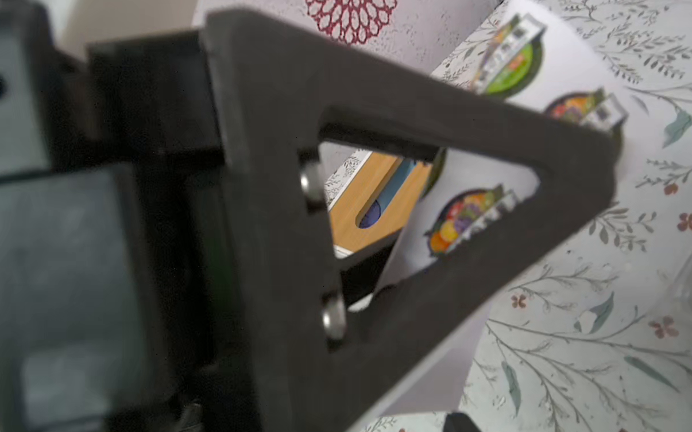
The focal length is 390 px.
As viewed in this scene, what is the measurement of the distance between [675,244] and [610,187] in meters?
0.25

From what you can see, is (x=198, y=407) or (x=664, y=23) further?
(x=664, y=23)

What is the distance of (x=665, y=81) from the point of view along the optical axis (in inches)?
14.15

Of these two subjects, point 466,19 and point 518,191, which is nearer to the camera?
point 518,191

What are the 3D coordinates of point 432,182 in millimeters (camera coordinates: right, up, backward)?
(18, 7, -83)

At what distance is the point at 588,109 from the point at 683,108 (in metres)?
0.35

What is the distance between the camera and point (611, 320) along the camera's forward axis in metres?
0.26

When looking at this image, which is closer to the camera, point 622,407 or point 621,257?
point 622,407

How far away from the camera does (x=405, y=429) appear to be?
0.29 m

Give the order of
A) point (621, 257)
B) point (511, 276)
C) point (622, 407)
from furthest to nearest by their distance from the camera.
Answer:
point (621, 257)
point (622, 407)
point (511, 276)

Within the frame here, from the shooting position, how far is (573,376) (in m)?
0.26

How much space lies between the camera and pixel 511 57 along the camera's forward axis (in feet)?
0.28

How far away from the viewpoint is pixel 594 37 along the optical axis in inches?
17.79

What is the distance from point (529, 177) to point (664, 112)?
36.1 centimetres

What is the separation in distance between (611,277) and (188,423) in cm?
30.6

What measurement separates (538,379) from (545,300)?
5.7 centimetres

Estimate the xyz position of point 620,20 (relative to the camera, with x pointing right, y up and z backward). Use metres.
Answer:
(0.311, 0.206, -0.443)

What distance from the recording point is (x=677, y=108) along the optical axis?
0.34m

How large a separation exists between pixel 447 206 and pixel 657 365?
242mm

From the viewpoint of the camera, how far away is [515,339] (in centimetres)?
29.0

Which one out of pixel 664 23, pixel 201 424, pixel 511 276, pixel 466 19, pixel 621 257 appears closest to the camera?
pixel 201 424

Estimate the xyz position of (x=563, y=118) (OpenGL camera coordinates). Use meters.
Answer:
(0.045, 0.019, -0.082)

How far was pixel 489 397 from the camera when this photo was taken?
0.28 meters
